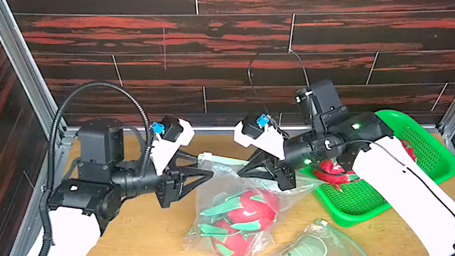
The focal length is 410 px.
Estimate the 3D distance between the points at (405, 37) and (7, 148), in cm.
101.7
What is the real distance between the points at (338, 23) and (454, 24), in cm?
28.5
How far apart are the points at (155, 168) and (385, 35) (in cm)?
68.3
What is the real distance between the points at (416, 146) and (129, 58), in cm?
80.3
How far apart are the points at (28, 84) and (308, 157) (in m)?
0.81
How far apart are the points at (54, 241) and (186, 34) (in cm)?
65.3
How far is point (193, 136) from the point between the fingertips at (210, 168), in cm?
10.1
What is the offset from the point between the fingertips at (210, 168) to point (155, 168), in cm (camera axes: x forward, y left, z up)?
-6.7, 8.5, 0.0
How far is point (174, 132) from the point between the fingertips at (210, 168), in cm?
12.9
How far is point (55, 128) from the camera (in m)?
0.63
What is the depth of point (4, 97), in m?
0.99
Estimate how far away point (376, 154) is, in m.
0.57
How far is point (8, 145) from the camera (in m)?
1.01
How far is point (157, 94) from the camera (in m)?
1.16
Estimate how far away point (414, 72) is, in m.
1.09
